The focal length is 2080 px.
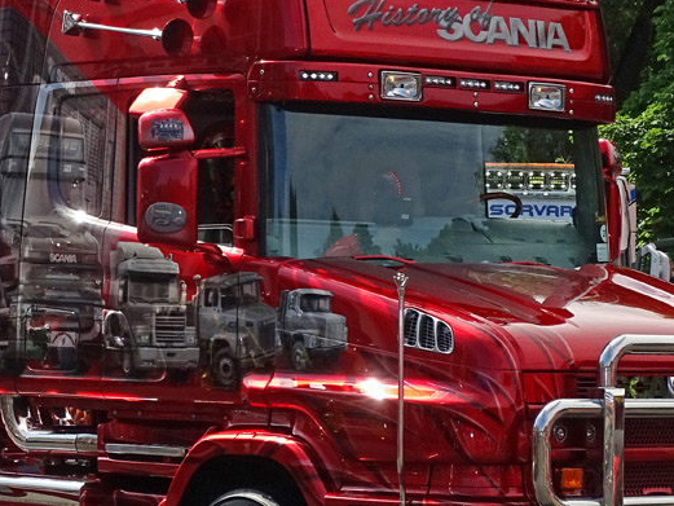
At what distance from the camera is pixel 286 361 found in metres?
9.31

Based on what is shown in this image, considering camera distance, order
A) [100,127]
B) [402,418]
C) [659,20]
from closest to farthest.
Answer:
[402,418], [100,127], [659,20]

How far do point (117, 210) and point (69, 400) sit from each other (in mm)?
1079

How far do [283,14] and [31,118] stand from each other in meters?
1.88

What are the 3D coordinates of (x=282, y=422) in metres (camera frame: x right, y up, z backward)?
(-0.24, -0.76, -9.28)

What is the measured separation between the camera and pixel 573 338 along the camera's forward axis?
350 inches

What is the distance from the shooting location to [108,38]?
1039 centimetres

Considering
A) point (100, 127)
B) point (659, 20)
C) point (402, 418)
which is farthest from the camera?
point (659, 20)

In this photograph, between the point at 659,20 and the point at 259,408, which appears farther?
the point at 659,20

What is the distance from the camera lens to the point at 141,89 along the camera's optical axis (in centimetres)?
1008

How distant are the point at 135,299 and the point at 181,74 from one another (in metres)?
1.11

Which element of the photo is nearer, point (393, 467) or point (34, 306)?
point (393, 467)

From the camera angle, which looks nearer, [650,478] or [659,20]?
[650,478]

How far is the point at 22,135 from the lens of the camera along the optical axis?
10.9 m

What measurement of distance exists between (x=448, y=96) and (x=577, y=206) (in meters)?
0.92

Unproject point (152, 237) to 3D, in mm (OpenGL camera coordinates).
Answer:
(-845, 71, -9468)

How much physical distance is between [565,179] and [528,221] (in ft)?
1.26

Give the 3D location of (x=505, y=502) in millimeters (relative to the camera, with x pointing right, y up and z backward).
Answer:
(695, -1034, -8656)

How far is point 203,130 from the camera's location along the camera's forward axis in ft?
32.0

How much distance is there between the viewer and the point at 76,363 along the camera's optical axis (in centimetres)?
1040

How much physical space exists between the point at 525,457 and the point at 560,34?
2697 mm

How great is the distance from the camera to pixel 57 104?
10.7m

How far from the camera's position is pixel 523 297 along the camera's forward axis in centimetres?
925
